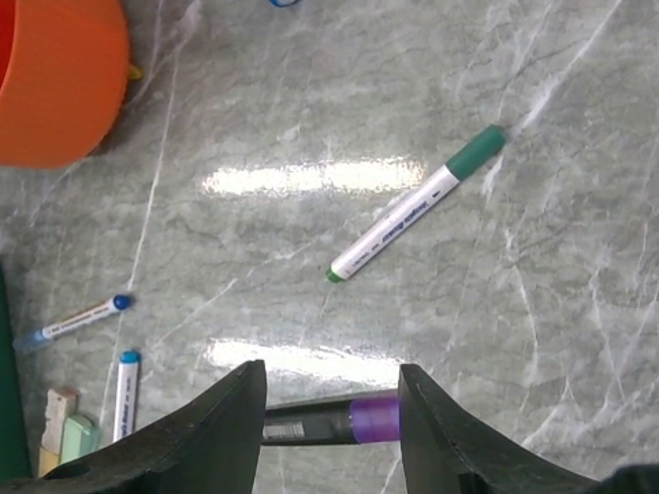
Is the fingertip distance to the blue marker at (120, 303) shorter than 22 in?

Yes

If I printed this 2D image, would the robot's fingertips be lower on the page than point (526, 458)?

No

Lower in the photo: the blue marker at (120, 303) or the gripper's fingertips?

The gripper's fingertips

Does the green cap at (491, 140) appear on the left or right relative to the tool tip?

Right

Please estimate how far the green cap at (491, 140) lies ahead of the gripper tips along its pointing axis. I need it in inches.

~6.2 in

